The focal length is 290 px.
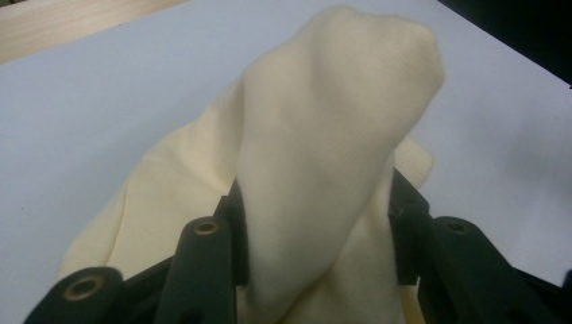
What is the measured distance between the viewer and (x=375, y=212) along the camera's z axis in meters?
0.085

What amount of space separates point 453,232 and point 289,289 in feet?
0.154

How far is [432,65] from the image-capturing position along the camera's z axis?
75 millimetres

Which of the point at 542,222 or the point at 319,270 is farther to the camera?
the point at 542,222

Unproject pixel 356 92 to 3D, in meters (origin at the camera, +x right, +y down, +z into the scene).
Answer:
(0.019, -0.018, 0.077)

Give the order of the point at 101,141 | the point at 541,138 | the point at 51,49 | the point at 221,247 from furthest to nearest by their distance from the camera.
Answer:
the point at 541,138, the point at 51,49, the point at 101,141, the point at 221,247

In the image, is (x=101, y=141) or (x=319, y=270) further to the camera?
(x=101, y=141)

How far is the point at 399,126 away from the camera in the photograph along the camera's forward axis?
79 millimetres

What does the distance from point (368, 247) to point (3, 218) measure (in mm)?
231

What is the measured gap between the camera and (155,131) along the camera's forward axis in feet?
0.785

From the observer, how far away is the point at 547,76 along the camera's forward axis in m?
0.400

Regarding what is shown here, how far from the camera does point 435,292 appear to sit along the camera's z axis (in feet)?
0.212

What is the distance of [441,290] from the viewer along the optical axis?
2.44 inches

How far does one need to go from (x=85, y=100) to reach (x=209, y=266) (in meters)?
0.246

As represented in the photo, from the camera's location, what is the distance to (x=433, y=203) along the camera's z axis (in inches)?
10.28

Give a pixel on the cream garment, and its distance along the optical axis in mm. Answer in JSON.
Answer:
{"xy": [324, 154], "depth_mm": 81}

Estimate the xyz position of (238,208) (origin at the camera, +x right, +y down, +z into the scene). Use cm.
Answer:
(-1.4, 1.4, 8.6)

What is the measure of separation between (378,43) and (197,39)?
0.877ft
